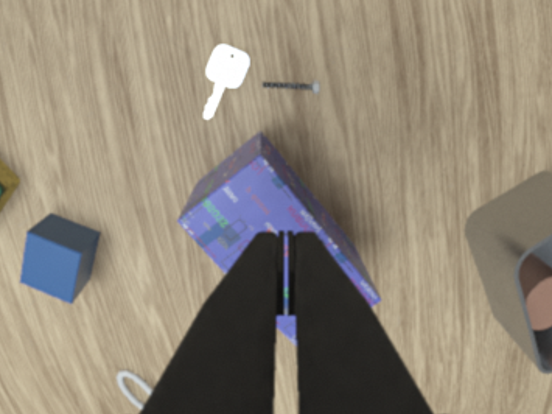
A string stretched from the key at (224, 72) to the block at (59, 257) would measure 17.0 centimeters.
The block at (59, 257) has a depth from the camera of 29.5 centimeters.
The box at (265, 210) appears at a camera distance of 24.4 centimeters.
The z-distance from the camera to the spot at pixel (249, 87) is 30.7 centimeters.
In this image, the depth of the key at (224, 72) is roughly 30.0 centimeters.
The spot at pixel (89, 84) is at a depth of 30.2 centimeters.
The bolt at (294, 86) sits 30.2 centimeters from the camera.
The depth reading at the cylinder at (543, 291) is 30.3 centimeters.
